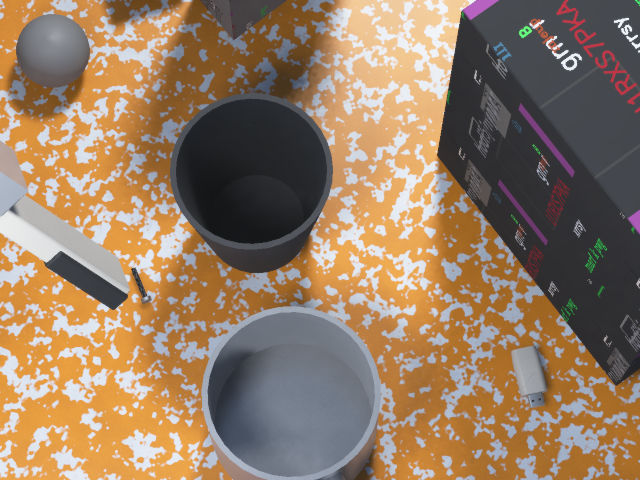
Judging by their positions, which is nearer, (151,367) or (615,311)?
(615,311)

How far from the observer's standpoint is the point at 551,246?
1107 mm

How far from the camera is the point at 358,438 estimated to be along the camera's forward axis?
116.1 centimetres

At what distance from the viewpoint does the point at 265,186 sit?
3.922ft

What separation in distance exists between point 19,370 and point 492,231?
264mm

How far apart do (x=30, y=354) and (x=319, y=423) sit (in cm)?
15.9

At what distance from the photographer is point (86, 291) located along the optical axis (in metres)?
0.818

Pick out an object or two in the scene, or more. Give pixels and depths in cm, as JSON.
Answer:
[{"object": "ball", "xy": [52, 50], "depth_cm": 117.9}, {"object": "plug", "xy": [529, 375], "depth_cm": 116.5}]

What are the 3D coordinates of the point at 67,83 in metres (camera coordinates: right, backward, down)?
(-0.137, -1.196, -0.085)

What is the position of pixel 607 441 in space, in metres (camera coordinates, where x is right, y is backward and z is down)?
(0.152, -1.164, 0.106)

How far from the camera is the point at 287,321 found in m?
1.121

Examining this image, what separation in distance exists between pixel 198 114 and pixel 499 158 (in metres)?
0.152

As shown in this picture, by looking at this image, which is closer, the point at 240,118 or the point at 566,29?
the point at 566,29

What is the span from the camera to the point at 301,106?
1.211 metres

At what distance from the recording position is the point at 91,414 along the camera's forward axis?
1.168 metres

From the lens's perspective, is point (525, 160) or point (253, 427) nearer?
point (525, 160)

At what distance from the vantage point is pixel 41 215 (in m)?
0.807

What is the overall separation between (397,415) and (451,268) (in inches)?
3.37
